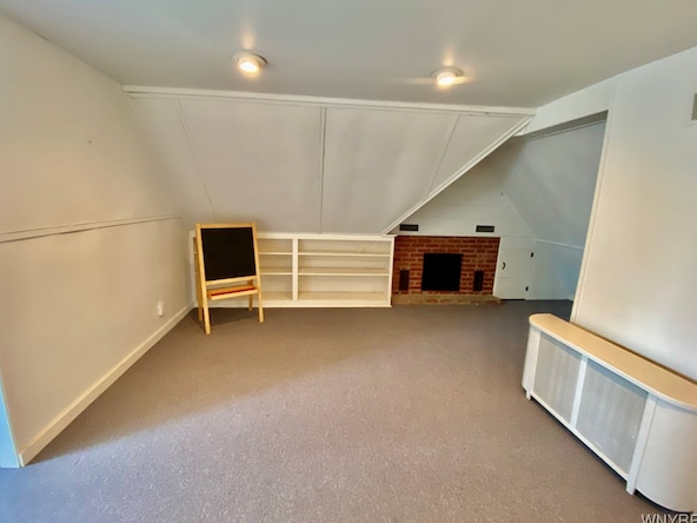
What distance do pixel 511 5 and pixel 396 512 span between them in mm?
2158

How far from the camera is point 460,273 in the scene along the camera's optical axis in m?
4.42

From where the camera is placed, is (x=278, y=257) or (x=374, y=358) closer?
(x=374, y=358)

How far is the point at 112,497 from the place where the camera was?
1.43 metres

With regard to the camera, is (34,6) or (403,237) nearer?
(34,6)

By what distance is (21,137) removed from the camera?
150 cm

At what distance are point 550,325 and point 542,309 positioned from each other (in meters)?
2.34

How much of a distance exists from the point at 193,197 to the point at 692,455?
3813 millimetres

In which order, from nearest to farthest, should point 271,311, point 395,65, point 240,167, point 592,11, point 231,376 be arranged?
point 592,11 < point 395,65 < point 231,376 < point 240,167 < point 271,311

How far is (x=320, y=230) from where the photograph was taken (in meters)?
3.81

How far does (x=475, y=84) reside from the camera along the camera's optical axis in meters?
2.07

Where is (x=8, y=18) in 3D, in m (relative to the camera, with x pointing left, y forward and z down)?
(1.57, 1.40, -1.12)

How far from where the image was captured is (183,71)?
6.36ft

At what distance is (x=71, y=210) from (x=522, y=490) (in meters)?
2.86

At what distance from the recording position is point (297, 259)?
386cm

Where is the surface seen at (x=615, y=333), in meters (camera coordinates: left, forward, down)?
(-1.61, 1.98, 0.44)

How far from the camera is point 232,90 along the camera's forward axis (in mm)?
2249

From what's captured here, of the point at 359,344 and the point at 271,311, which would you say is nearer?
the point at 359,344

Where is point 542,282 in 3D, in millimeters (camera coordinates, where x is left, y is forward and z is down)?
(-2678, 4479, 282)

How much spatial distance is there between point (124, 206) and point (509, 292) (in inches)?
179

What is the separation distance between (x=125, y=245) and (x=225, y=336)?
120cm

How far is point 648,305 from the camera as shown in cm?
178

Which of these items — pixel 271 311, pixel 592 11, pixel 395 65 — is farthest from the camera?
pixel 271 311
